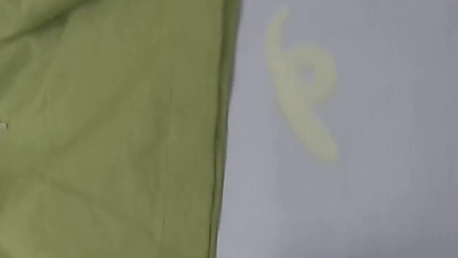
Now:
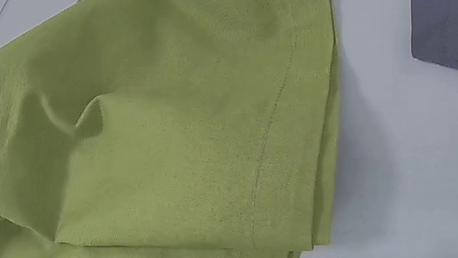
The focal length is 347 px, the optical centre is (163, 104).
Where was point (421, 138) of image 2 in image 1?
out of view
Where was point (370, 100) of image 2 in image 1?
out of view
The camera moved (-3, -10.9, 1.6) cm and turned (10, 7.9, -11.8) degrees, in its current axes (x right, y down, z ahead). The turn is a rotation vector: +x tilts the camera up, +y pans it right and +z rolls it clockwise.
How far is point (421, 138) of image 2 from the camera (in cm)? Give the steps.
Same point in image 1: out of view, so can't triangulate
Depth by eye ~ 12.5 cm
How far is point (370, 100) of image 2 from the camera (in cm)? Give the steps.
Same point in image 1: out of view, so can't triangulate
Depth by eye ~ 14.5 cm
